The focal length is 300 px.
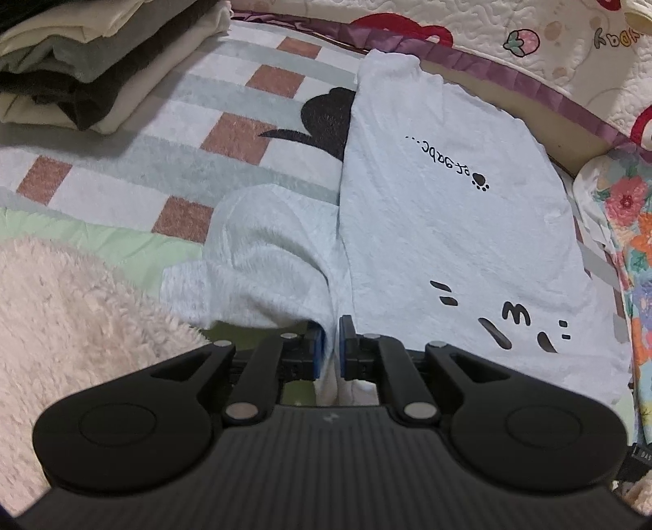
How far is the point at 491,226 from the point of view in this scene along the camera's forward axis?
0.372 metres

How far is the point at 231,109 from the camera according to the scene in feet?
1.094

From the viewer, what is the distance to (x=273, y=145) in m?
0.326

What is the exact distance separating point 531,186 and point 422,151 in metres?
0.265

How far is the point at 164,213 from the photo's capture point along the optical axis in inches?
10.01

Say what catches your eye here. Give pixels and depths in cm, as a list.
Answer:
- checked blanket (171,163): 27.8 cm

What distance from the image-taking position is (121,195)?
247 millimetres

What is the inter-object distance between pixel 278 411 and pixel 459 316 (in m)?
0.264

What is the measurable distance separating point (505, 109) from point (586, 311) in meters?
0.450

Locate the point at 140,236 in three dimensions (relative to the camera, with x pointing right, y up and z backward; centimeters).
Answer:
(-16.3, 1.5, -22.9)

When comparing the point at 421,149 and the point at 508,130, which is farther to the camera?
the point at 508,130

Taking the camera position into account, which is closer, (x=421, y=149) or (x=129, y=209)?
(x=129, y=209)

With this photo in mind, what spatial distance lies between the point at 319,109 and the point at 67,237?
0.335 meters

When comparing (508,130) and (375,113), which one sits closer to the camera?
(375,113)

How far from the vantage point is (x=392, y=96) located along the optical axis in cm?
43.6

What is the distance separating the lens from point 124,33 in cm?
18.0

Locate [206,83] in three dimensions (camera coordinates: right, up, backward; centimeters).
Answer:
(-16.5, 23.0, -34.2)

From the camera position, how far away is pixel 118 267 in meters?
0.207
